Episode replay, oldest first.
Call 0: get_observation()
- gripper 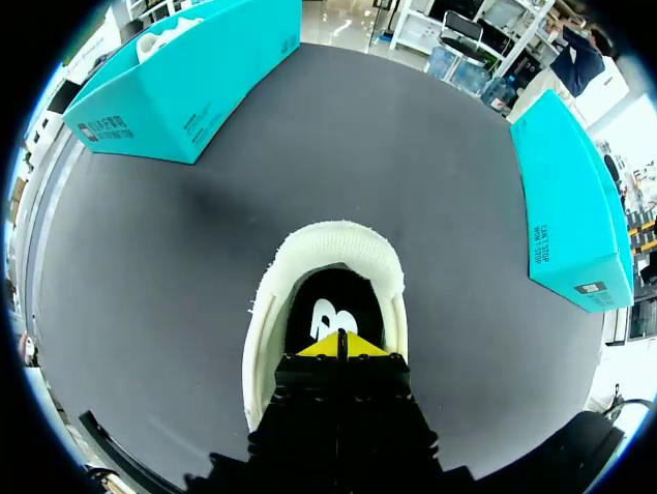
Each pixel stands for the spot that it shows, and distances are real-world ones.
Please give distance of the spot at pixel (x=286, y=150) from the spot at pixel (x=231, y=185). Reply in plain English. As the crow flies, the spot at pixel (x=286, y=150) to the spot at pixel (x=231, y=185) is 2.6in.
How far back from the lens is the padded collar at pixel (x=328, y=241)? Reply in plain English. The padded collar at pixel (x=328, y=241) lies at roughly 2.8in from the camera.
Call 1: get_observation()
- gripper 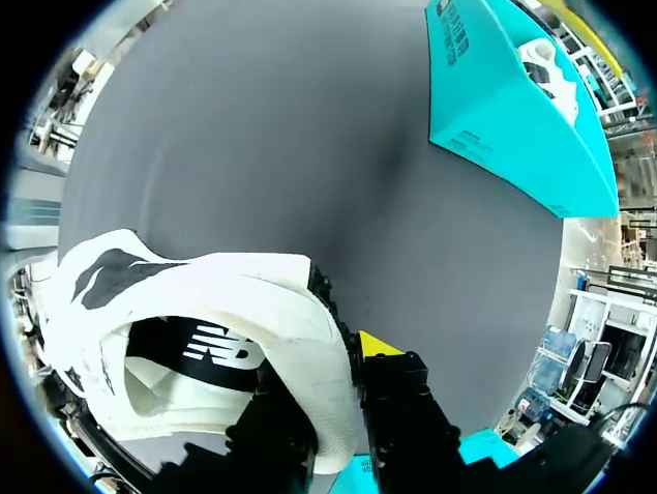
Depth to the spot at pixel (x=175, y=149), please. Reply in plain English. Looking through the camera, the spot at pixel (x=175, y=149) is about 7.1in away.
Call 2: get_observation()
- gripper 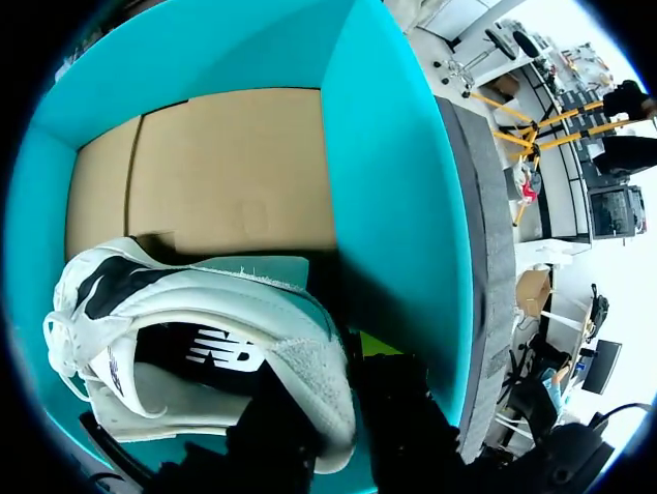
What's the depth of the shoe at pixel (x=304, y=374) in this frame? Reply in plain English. The estimated depth of the shoe at pixel (x=304, y=374) from the camera is 2.5in.
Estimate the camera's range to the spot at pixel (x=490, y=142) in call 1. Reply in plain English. The spot at pixel (x=490, y=142) in call 1 lies at roughly 5.7in from the camera.
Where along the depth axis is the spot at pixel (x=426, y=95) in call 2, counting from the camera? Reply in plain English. In camera coordinates, the spot at pixel (x=426, y=95) in call 2 has a depth of 2.4in.
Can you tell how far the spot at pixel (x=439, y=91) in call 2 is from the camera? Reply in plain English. The depth at the spot at pixel (x=439, y=91) in call 2 is 48.5in.
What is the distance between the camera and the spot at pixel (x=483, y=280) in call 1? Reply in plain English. Measured from the camera, the spot at pixel (x=483, y=280) in call 1 is 8.1in away.
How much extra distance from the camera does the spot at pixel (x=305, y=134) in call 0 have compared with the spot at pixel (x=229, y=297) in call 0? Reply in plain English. The camera's distance to the spot at pixel (x=305, y=134) in call 0 is greater than its distance to the spot at pixel (x=229, y=297) in call 0 by 1.8in.
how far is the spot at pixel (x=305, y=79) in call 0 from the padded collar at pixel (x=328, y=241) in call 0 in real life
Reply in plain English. The padded collar at pixel (x=328, y=241) in call 0 and the spot at pixel (x=305, y=79) in call 0 are 11.3in apart.
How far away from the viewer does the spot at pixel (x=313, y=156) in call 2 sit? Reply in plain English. Seen from the camera, the spot at pixel (x=313, y=156) in call 2 lies at a depth of 7.3in.
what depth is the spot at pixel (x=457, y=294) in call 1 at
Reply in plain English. The z-distance from the camera to the spot at pixel (x=457, y=294) in call 1 is 8.0in.
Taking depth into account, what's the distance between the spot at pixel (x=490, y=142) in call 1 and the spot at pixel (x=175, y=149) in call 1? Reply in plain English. Straight-line distance, the spot at pixel (x=490, y=142) in call 1 to the spot at pixel (x=175, y=149) in call 1: 12.8in.
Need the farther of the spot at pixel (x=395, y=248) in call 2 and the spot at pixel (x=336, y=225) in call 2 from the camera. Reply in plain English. Between the spot at pixel (x=395, y=248) in call 2 and the spot at pixel (x=336, y=225) in call 2, the greater distance from the camera belongs to the spot at pixel (x=336, y=225) in call 2.
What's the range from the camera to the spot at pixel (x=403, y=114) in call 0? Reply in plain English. The spot at pixel (x=403, y=114) in call 0 appears at a camera distance of 9.2in.
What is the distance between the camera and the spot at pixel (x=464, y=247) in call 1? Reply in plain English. Along the camera's viewing axis, the spot at pixel (x=464, y=247) in call 1 is 8.0in out.
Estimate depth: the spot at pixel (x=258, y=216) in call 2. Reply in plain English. The spot at pixel (x=258, y=216) in call 2 has a depth from the camera of 6.8in.
